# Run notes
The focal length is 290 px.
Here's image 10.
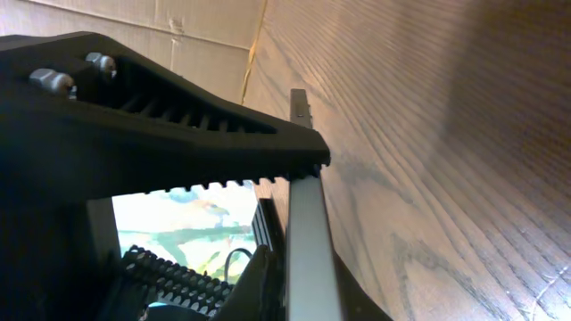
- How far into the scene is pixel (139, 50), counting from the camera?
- Seen from the camera, pixel (139, 50) lies at a depth of 25.2 inches.
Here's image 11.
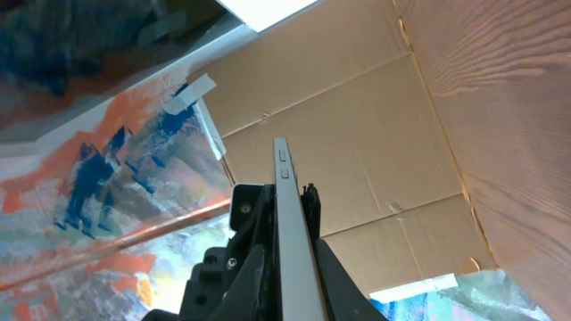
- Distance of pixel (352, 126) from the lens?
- In this image, the depth of pixel (352, 126) is roughly 30.9 inches.
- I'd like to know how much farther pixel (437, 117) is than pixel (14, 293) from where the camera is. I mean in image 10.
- The range offset of pixel (437, 117) beyond pixel (14, 293) is 4.6 inches.
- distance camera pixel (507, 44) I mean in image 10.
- Seen from the camera, pixel (507, 44) lies at a depth of 5.9 inches.
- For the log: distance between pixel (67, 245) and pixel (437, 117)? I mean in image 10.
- The vector from pixel (67, 245) to pixel (437, 117) has a length of 7.8 inches.
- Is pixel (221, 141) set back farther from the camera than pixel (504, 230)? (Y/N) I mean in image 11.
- Y.
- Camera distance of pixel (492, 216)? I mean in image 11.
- Along the camera's viewing axis, pixel (492, 216) is 24.0 inches out.
